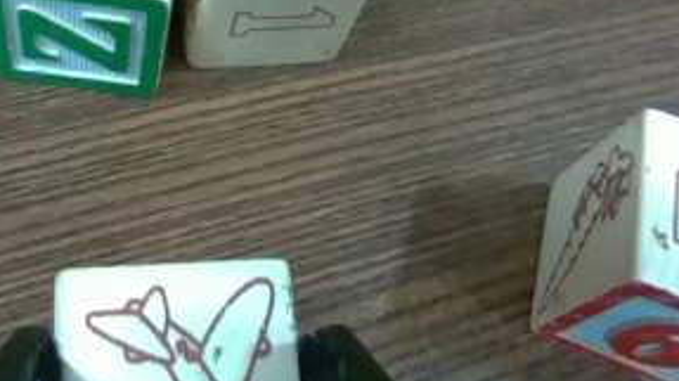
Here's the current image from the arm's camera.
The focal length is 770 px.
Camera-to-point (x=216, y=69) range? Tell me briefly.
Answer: 14.9cm, roughly.
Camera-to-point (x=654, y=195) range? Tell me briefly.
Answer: 12.4cm, roughly.
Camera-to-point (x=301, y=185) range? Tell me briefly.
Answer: 14.4cm, roughly.
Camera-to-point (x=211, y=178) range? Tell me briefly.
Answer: 13.9cm, roughly.
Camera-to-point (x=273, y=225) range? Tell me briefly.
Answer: 13.9cm, roughly.
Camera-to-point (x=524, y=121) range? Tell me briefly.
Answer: 16.4cm, roughly.
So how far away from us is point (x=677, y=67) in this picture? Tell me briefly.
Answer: Somewhere near 18.1cm.
